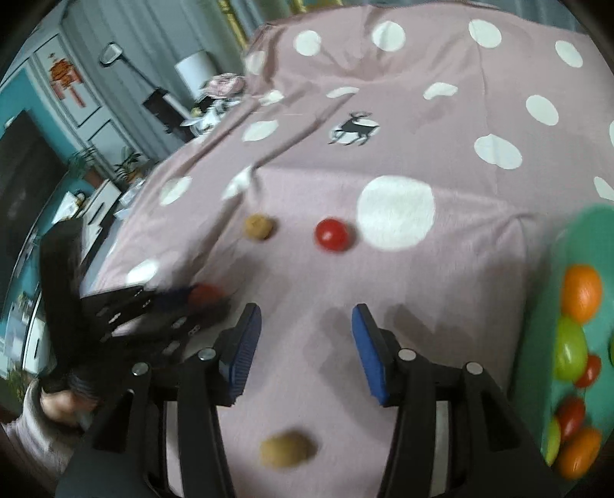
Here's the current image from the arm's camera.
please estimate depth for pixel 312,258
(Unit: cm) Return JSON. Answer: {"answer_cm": 20.5}
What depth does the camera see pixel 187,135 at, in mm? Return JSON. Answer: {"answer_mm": 1158}
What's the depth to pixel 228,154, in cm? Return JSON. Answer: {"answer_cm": 37.7}
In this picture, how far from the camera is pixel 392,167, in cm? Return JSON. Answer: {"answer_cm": 22.9}
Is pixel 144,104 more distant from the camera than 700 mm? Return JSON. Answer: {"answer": true}
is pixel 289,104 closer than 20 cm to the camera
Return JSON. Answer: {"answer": false}
